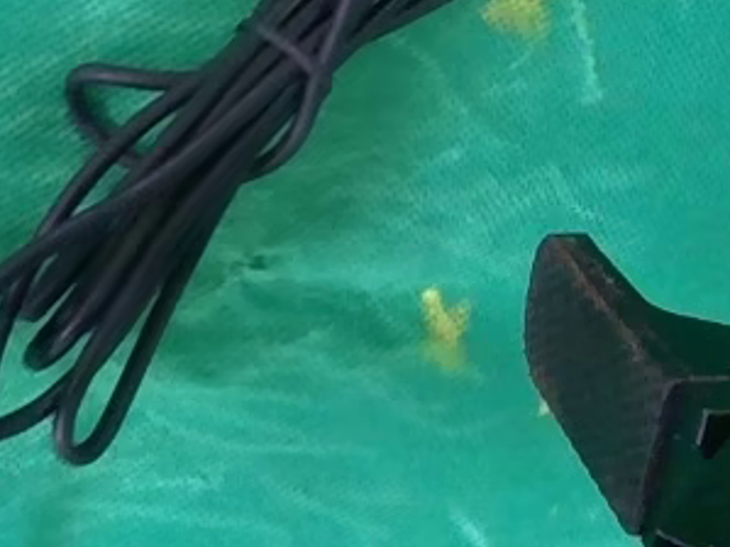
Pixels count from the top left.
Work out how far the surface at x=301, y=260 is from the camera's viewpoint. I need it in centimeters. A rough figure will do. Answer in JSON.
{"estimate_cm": 18}

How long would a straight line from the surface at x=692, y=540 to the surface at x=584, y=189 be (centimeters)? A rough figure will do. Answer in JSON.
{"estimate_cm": 11}

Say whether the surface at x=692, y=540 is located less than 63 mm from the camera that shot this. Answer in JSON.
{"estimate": false}

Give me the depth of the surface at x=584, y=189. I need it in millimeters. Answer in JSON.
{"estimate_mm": 202}

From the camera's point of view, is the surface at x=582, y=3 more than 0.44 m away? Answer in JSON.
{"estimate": false}

